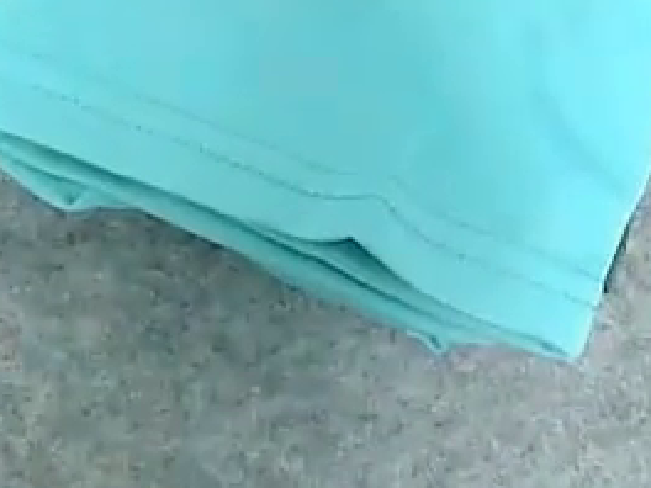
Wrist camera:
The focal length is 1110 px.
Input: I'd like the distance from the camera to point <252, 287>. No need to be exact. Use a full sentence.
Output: From the look of it, point <252, 287> is 28 centimetres from the camera.
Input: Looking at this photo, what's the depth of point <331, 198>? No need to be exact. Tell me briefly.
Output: The distance between the lens and point <331, 198> is 22 centimetres.
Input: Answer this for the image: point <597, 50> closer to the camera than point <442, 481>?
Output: Yes
